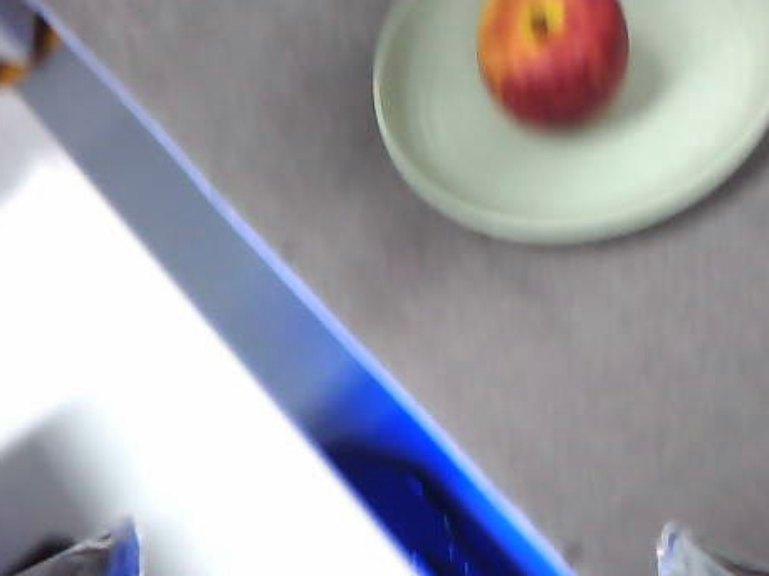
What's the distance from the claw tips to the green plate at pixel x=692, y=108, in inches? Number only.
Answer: 12.7
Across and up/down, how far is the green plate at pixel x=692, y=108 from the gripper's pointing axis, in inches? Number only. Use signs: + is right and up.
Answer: [5.5, 2.8]
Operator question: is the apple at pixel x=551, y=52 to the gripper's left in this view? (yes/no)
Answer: no
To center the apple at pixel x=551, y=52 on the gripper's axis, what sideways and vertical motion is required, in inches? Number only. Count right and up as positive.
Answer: [2.6, 3.7]
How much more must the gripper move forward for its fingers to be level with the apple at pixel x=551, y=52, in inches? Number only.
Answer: 10.4
